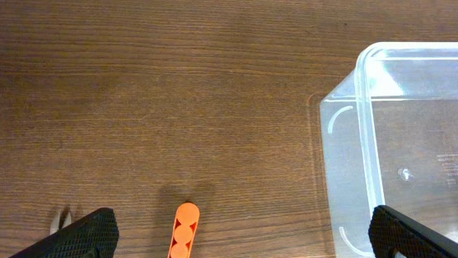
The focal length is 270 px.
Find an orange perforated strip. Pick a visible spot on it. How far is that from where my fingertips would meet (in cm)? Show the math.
Where the fingertips would meet: pixel (243, 221), depth ≈ 9.5 cm
Orange perforated strip: pixel (183, 241), depth ≈ 21.5 cm
Ahead = object depth - fingertip depth = 21.5 - 9.5 = 12.0 cm
Right of the fingertips ≈ -4.9 cm
Down from the fingertips ≈ 5.8 cm
Straight-line distance = √(ahead² + right² + down²) = √(12.0² + (-4.9)² + 5.8²) = 14.2 cm
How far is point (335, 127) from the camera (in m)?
0.254
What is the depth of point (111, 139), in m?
0.248
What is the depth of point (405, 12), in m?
0.316
